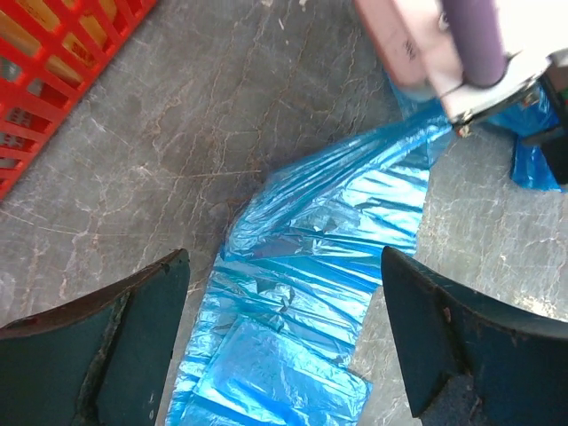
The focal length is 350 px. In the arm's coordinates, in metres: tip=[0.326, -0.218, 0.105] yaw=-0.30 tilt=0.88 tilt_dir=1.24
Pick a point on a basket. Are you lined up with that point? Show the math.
Basket: at (58, 43)
Where the gripper would land if it went straight down: (282, 248)
Error right in the image ~ -0.113 m
Error up in the image ~ 0.106 m
Image right, in the arm's axes = (cos(yaw), sin(yaw)) = (cos(-0.30), sin(-0.30)) = (0.955, -0.296)
Image up, in the arm's axes = (-sin(yaw), cos(yaw)) = (0.296, 0.955)
Move = error right * image right + error up * image up = -0.113 * (0.955, -0.296) + 0.106 * (0.296, 0.955) = (-0.077, 0.135) m
Goal = tip + move = (0.326, -0.218) + (-0.077, 0.135) = (0.249, -0.083) m
Distance to move = sqrt((-0.077)**2 + 0.135**2) = 0.155 m
Lined up (within 0.02 m)? 0.155 >= 0.02, so no
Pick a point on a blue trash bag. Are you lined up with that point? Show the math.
Blue trash bag: at (296, 268)
Where the gripper would land if it went straight down: (282, 248)
Error right in the image ~ 0.010 m
Error up in the image ~ -0.017 m
Image right, in the arm's axes = (cos(yaw), sin(yaw)) = (cos(-0.30), sin(-0.30)) = (0.955, -0.296)
Image up, in the arm's axes = (-sin(yaw), cos(yaw)) = (0.296, 0.955)
Move = error right * image right + error up * image up = 0.010 * (0.955, -0.296) + (-0.017) * (0.296, 0.955) = (0.005, -0.019) m
Goal = tip + move = (0.326, -0.218) + (0.005, -0.019) = (0.331, -0.237) m
Distance to move = sqrt(0.005**2 + (-0.019)**2) = 0.01965 m
Lined up (within 0.02 m)? 0.01965 < 0.02, so yes
